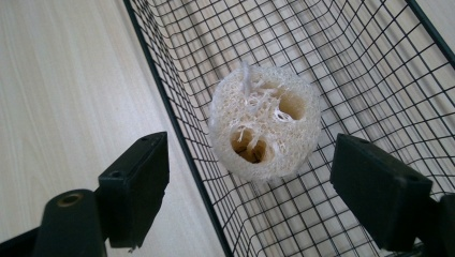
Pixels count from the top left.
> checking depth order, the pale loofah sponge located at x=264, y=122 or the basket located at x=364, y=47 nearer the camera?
The pale loofah sponge.
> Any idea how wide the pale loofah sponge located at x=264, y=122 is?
About 5.7 cm.
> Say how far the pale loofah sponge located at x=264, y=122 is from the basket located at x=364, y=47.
About 12.3 cm.
